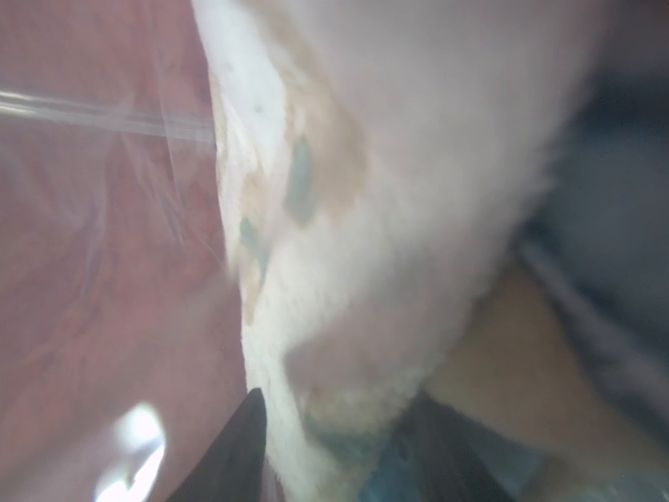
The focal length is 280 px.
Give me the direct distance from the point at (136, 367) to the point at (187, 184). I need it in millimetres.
Around 342 millimetres.

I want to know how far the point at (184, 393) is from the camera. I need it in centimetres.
Around 53.6 centimetres.

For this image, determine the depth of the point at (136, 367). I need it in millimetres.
Around 513 millimetres.

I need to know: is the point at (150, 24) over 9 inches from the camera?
Yes.

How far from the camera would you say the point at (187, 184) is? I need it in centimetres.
Around 60.8 centimetres.

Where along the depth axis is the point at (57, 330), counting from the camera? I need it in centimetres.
Around 47.6 centimetres.

